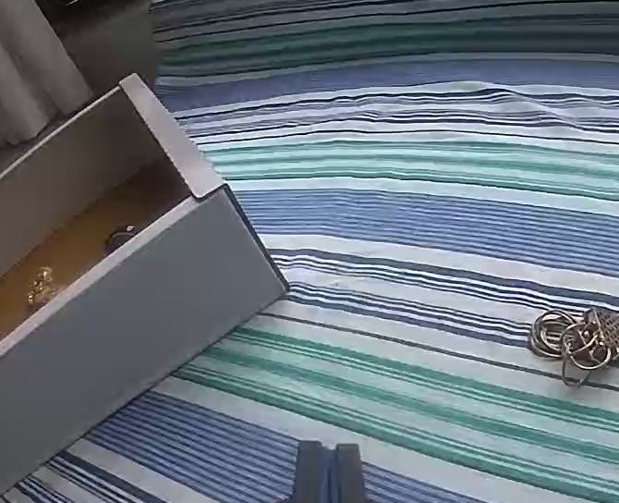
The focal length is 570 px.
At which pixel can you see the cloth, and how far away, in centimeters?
(609, 497), 23.4 centimeters

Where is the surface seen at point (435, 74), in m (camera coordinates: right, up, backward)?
(0.127, 0.183, -0.554)

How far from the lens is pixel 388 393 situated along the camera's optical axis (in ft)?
1.086

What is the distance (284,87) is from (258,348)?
0.374m

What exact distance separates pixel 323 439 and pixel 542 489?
133 millimetres

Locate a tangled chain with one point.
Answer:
[586, 336]

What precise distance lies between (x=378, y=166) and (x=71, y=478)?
1.171ft

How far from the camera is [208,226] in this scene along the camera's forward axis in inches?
14.30

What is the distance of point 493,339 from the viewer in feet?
1.071

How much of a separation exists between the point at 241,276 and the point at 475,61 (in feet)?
1.118

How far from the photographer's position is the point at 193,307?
1.263 feet

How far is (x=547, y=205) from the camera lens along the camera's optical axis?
380 mm

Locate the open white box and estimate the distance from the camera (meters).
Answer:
(55,350), 0.355 meters

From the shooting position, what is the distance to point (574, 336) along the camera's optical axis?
0.304 metres

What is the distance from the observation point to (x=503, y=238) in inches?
14.84

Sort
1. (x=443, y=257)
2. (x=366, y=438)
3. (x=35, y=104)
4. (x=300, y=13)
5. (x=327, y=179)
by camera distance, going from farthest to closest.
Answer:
(x=35, y=104), (x=300, y=13), (x=327, y=179), (x=443, y=257), (x=366, y=438)

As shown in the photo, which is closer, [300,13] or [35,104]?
[300,13]

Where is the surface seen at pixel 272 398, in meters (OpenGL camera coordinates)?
(-0.025, -0.095, -0.362)

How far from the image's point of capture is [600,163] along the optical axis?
0.387m

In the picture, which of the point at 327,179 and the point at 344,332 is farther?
the point at 327,179
